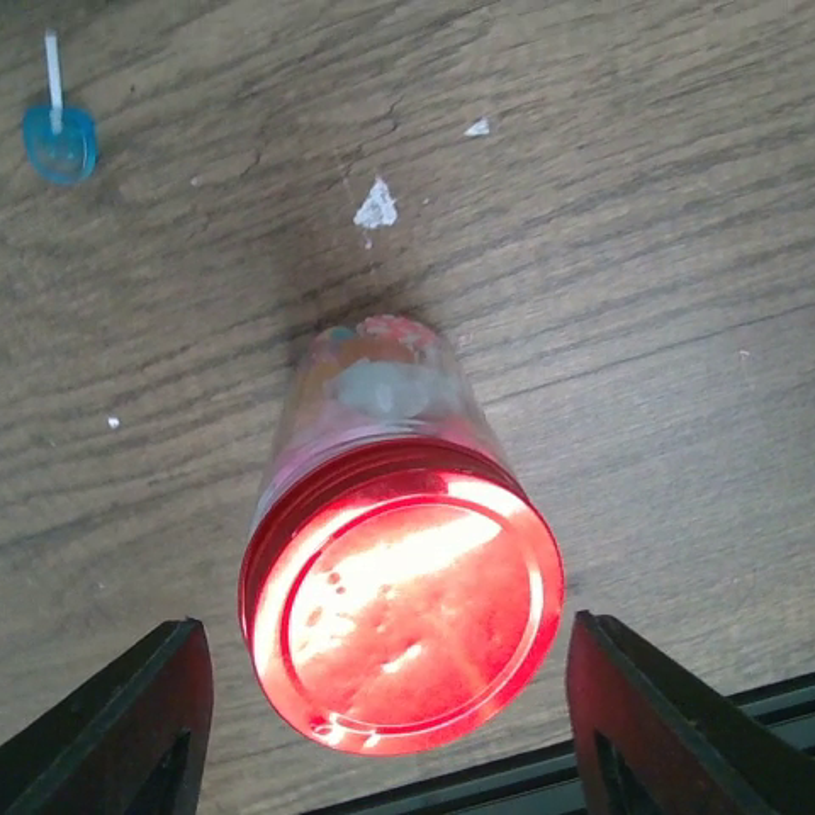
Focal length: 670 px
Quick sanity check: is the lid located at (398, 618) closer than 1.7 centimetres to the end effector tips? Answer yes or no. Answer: No.
